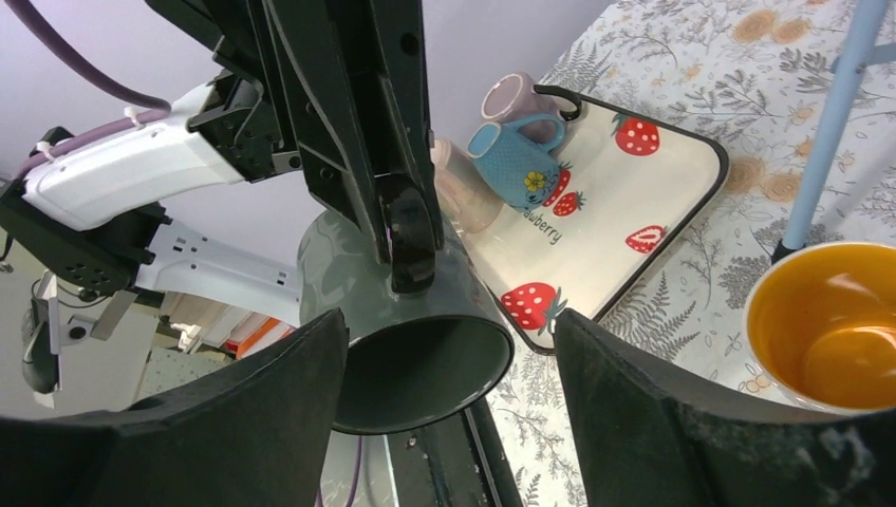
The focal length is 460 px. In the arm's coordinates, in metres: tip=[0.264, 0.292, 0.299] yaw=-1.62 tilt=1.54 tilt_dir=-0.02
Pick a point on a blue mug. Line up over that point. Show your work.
Blue mug: at (518, 168)
Where the gripper would land: (744, 468)
Error right in the image ~ -0.107 m
Error up in the image ~ 0.335 m
Image right, in the arm's axes = (cos(yaw), sin(yaw)) = (cos(-1.62), sin(-1.62)) = (-0.049, -0.999)
Image up, in the arm's axes = (-sin(yaw), cos(yaw)) = (0.999, -0.049)
Move = error right * image right + error up * image up = -0.107 * (-0.049, -0.999) + 0.335 * (0.999, -0.049) = (0.340, 0.090) m
New position = tip + move = (0.264, 0.292) + (0.340, 0.090) = (0.604, 0.382) m
Length of the move = sqrt(0.340**2 + 0.090**2) = 0.352 m
Lined up to begin with (within 0.02 m)? 0.352 >= 0.02, so no
